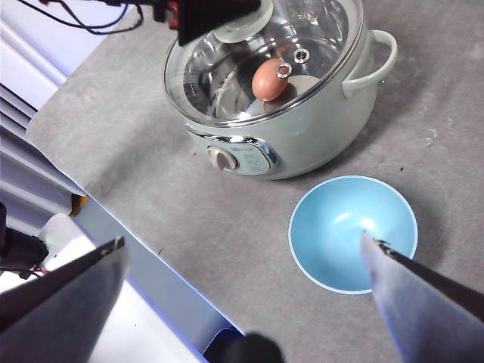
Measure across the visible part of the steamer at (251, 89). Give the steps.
Actual span ≈ 26.0 cm
Edge pixels: (164, 89), (377, 89)
Span in pixels = 377 - 164 = 213 px
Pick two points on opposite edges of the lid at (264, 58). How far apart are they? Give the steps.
Actual span ≈ 22.9 cm
Edge pixels: (172, 102), (362, 13)
Span in pixels = sqrt((362 - 172)^2 + (102 - 13)^2) = 210 px
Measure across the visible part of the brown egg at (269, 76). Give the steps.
Actual span ≈ 5.2 cm
Edge pixels: (269, 59), (269, 100)
Span in pixels = 100 - 59 = 41 px
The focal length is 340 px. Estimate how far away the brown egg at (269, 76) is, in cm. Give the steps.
Distance = focal length * actual span / span in pixels = 340 * 5.2 / 41 = 43.1 cm
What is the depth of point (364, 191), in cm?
36.0
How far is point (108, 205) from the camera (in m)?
0.56
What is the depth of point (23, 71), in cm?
129.9
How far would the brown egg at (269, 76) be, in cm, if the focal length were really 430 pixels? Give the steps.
Distance = focal length * actual span / span in pixels = 430 * 5.2 / 41 = 54.5 cm
